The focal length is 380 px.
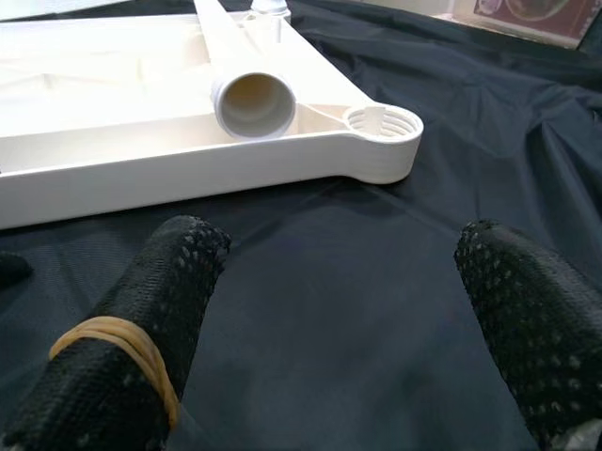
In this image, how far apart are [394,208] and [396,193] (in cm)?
1.4

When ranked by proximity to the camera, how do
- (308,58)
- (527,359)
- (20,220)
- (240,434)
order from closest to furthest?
(527,359) < (240,434) < (20,220) < (308,58)

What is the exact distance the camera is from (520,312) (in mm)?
71

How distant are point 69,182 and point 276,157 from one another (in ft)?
0.336

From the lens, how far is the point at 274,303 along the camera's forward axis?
0.551 feet

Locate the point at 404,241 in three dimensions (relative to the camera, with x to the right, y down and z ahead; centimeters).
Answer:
(5.5, 1.1, 20.1)

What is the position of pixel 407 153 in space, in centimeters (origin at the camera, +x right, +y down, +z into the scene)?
(6.1, -3.9, 21.9)

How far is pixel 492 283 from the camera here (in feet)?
0.265

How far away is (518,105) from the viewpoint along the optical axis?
0.315 meters

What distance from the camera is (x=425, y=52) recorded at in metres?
0.397

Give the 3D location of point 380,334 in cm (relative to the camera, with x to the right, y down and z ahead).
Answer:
(3.3, 4.8, 15.9)

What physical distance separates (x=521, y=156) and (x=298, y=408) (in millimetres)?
222

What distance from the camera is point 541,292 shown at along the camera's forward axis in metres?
0.067

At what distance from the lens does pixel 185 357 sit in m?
0.071

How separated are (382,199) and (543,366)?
0.167 meters

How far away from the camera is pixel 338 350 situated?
15.5 cm

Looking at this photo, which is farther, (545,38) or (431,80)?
(545,38)

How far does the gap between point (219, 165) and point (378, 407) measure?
13.4 centimetres

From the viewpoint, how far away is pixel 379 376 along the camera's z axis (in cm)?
14.6

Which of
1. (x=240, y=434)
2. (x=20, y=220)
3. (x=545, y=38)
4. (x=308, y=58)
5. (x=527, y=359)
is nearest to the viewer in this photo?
(x=527, y=359)

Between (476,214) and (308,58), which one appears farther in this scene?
(308,58)

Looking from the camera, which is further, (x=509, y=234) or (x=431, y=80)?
(x=431, y=80)

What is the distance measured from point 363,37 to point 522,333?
1.472 ft
